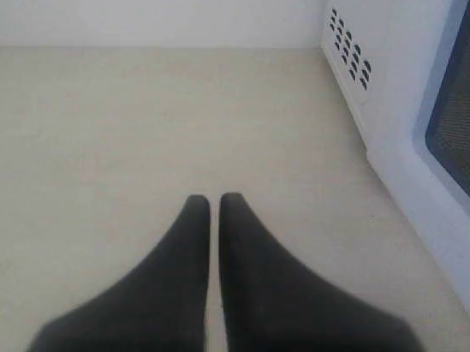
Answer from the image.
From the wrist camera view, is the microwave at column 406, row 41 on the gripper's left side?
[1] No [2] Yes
1
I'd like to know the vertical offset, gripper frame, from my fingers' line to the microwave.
1.6 centimetres up.
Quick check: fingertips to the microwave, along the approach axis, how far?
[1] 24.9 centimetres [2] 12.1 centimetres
1
